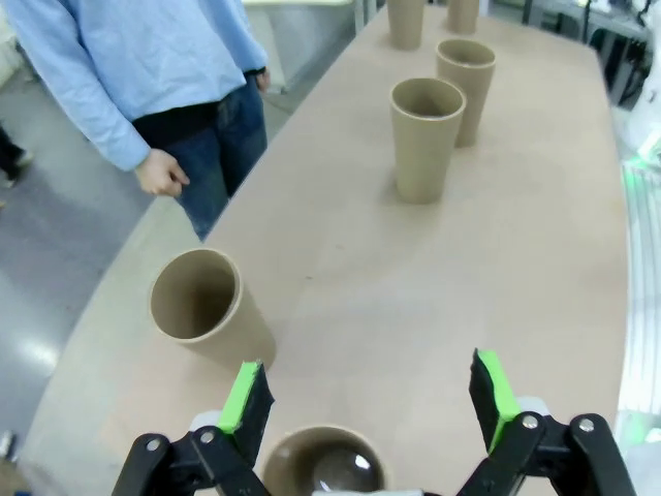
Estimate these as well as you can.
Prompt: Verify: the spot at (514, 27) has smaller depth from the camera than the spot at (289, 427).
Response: nope

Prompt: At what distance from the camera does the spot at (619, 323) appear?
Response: Its depth is about 385 millimetres.

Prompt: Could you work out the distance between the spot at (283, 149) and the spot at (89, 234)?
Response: That's roughly 1732 millimetres.

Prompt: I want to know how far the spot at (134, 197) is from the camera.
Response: Somewhere near 1861 millimetres.

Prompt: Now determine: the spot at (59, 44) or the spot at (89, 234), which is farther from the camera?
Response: The spot at (89, 234) is more distant.

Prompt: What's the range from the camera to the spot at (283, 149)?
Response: Depth: 601 millimetres.

